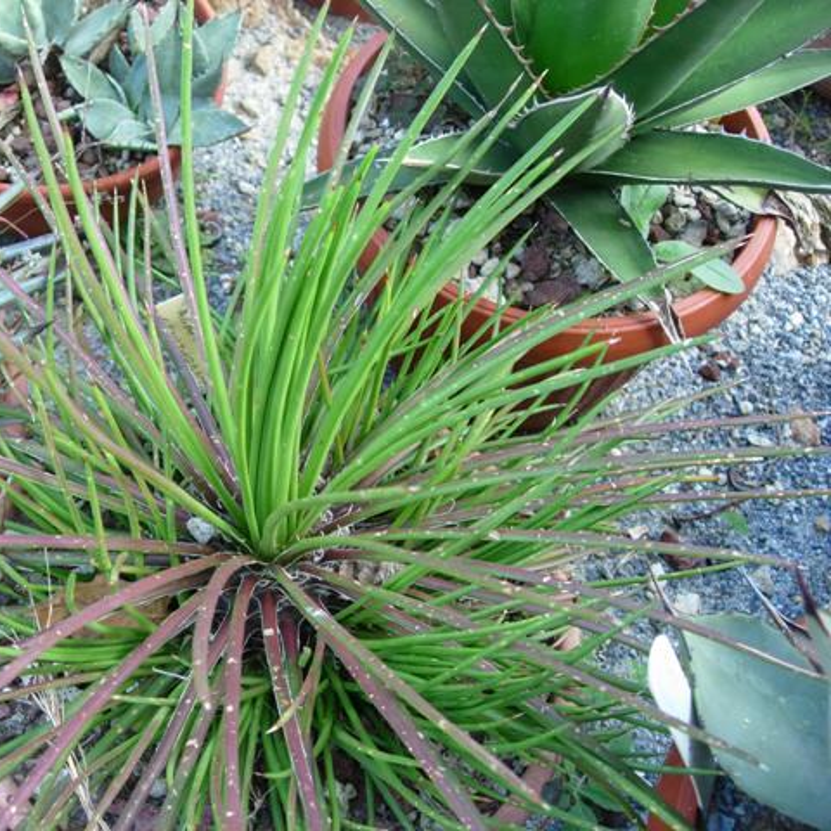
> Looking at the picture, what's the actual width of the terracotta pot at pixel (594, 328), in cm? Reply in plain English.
The true width of the terracotta pot at pixel (594, 328) is 31.4 centimeters.
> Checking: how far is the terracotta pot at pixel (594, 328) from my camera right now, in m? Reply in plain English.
The terracotta pot at pixel (594, 328) has a depth from the camera of 1.120 meters.
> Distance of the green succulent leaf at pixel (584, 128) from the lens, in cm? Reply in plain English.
The distance from the camera to the green succulent leaf at pixel (584, 128) is 107.3 centimeters.
